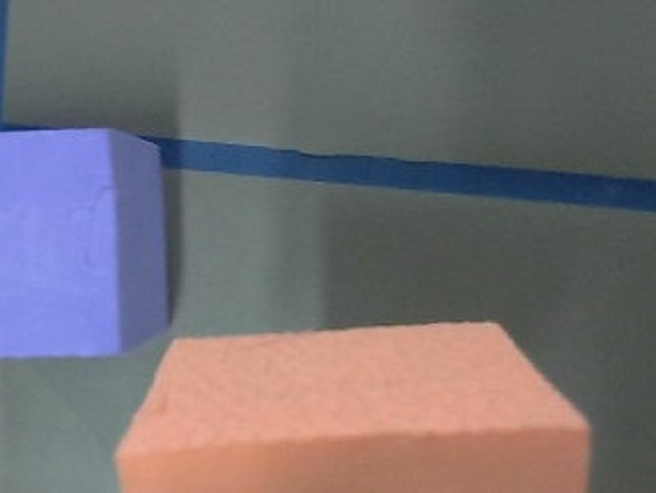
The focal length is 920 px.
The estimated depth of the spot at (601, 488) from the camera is 29.9 centimetres.
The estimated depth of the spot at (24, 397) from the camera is 30.7 centimetres.
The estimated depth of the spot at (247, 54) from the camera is 30.3 centimetres.
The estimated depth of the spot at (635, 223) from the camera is 29.7 centimetres.
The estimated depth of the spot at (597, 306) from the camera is 29.8 centimetres.
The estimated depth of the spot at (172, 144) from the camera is 30.4 centimetres.
